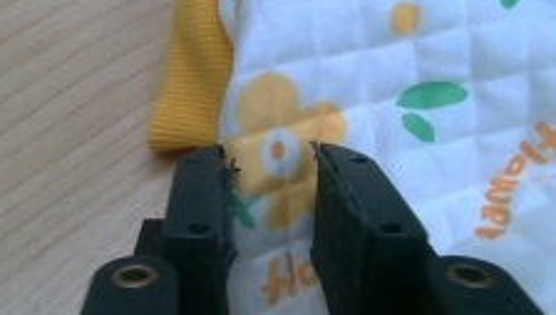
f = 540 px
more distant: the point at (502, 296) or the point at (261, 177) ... The point at (261, 177).
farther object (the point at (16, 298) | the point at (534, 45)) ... The point at (16, 298).
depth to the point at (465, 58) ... 9.5 cm.
